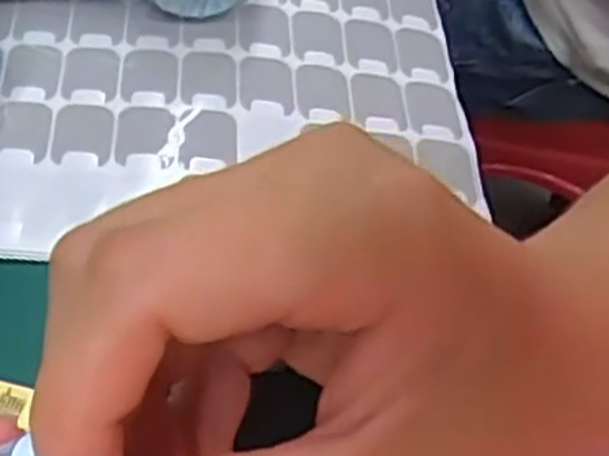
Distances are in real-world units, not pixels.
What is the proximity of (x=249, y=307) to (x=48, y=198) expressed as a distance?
0.24 metres

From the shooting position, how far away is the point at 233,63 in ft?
1.36

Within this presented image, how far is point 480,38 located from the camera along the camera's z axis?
29.39 inches

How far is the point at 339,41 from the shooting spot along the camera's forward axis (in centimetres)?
44.3

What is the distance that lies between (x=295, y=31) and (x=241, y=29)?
0.092 feet

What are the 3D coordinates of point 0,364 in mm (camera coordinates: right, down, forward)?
(-105, 48, 315)

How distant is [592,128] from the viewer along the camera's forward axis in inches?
32.36

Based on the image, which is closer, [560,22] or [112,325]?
[112,325]

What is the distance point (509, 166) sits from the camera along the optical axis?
86.3cm

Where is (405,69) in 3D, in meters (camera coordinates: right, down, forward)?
(0.047, -0.075, 0.444)

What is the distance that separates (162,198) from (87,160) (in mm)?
226

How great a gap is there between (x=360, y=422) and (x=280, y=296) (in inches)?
1.30

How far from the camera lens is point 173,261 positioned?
0.13 meters

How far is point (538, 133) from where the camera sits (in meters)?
0.83

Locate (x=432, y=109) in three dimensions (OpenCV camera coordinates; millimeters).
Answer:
(58, -55, 436)

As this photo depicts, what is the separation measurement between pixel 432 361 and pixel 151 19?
311 mm

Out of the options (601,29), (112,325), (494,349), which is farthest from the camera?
(601,29)

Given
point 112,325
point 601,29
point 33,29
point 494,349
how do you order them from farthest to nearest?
point 601,29 > point 33,29 > point 494,349 > point 112,325

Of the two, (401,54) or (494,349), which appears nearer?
(494,349)

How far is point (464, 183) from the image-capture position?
41.0 centimetres

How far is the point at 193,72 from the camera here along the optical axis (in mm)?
411
